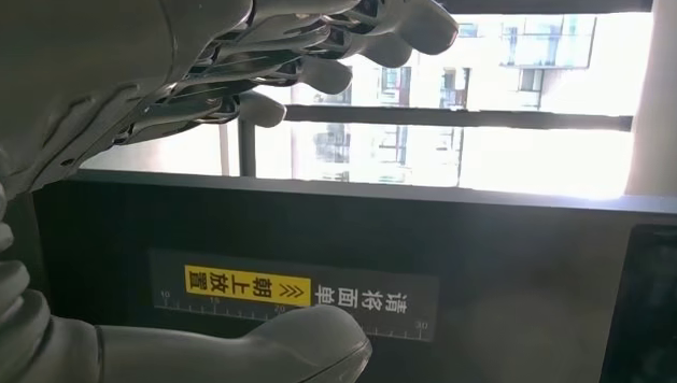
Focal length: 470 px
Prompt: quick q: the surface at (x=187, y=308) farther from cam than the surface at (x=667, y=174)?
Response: no

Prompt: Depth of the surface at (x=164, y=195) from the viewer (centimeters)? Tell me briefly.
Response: Depth: 29.8 cm.

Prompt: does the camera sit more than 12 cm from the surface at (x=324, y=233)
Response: yes

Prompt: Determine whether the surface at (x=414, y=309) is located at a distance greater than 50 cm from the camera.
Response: no

